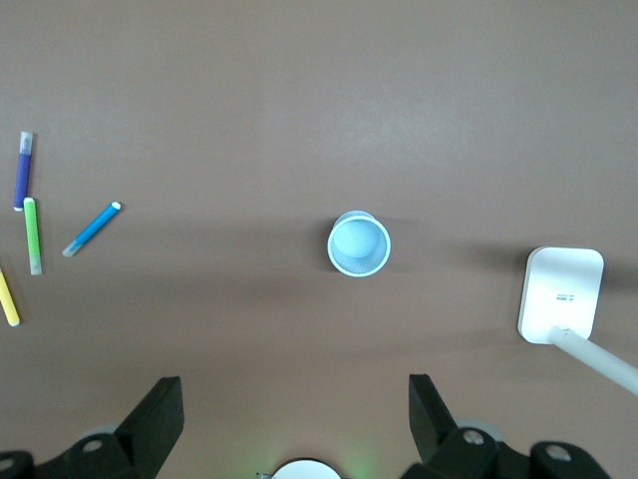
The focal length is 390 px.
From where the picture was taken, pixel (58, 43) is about 24 inches away.
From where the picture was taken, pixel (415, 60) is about 24 inches away.
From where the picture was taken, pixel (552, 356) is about 27 inches away.
